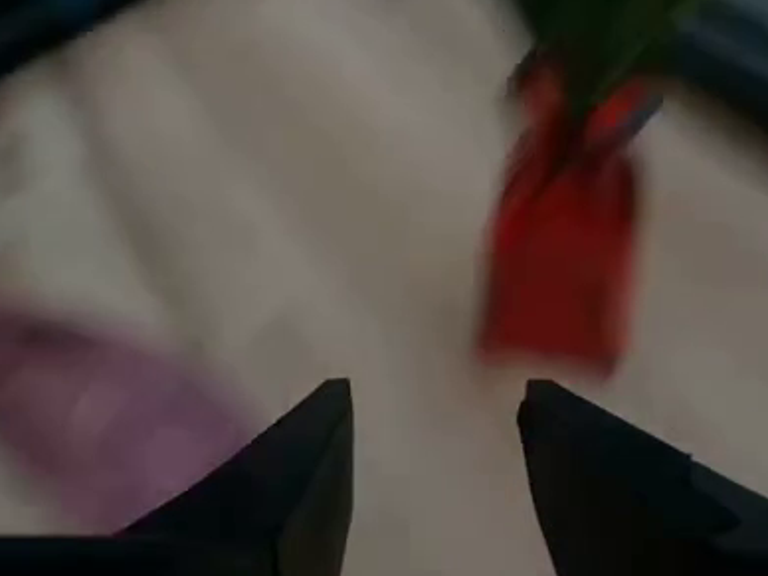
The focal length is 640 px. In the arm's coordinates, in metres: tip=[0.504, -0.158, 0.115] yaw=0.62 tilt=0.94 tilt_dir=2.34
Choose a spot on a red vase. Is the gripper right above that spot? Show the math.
Red vase: at (557, 262)
Going straight down, the gripper lands at: (490, 545)
Error right in the picture ≈ 0.029 m
Error up in the picture ≈ 0.064 m
Picture right, in the arm's axes = (cos(yaw), sin(yaw)) = (cos(0.62), sin(0.62)) = (0.814, 0.581)
Picture up, in the arm's axes = (-sin(yaw), cos(yaw)) = (-0.581, 0.814)
Move = error right × picture right + error up × picture up = 0.029 × (0.814, 0.581) + 0.064 × (-0.581, 0.814) = (-0.014, 0.069) m
Target = tip + move = (0.504, -0.158) + (-0.014, 0.069) = (0.490, -0.089) m
Length of the move = √((-0.014)² + 0.069²) = 0.070 m
Lined up (within 0.02 m)? 0.070 ≥ 0.02, so no
